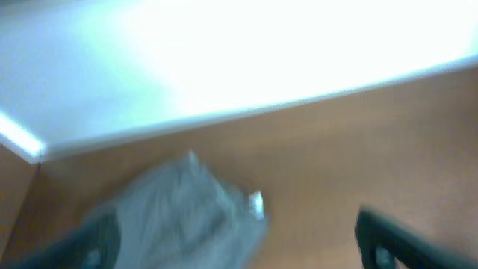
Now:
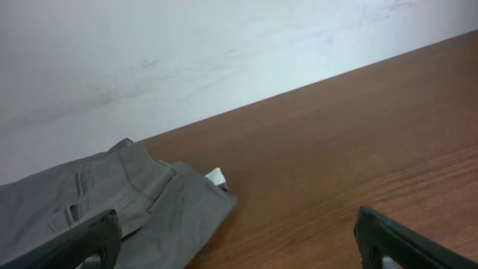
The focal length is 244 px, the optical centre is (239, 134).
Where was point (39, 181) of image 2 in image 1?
[140, 210]
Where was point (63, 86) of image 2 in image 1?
[116, 90]
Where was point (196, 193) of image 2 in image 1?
[246, 228]
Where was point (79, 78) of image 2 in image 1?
[131, 84]
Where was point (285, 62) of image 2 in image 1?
[314, 77]
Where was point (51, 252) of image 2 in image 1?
on the gripper
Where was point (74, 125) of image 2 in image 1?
[124, 118]
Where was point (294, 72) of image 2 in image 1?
[320, 85]
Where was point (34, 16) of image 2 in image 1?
[94, 35]
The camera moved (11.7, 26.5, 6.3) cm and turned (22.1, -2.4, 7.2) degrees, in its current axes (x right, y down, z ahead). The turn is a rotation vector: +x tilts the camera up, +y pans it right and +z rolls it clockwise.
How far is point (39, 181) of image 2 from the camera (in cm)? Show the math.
In image 1: (140, 210)
Lens distortion: small
Without the rotation = (140, 210) rotated by (-22.1, 2.4, -7.2) degrees = (149, 347)
Disparity in y = 347 - 181 = 166 px
Pixels from centre = 347 - 134 = 213 px
Depth = (focal length × move down - pixels from centre × move ahead) / disparity = (244 × 26.5 - 213 × 6.3) / 166 = (6466 - 1341.9) / 166 = 5124.1 / 166 = 30.9 cm
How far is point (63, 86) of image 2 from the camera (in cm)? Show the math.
In image 1: (116, 90)
Lens distortion: small
Without the rotation = (116, 90) rotated by (-22.1, 2.4, -7.2) degrees = (128, 200)
Disparity in y = 200 - 86 = 114 px
Pixels from centre = 200 - 134 = 66 px
Depth = (focal length × move down - pixels from centre × move ahead) / disparity = (244 × 26.5 - 66 × 6.3) / 114 = (6466 - 415.8) / 114 = 6050.2 / 114 = 53.1 cm
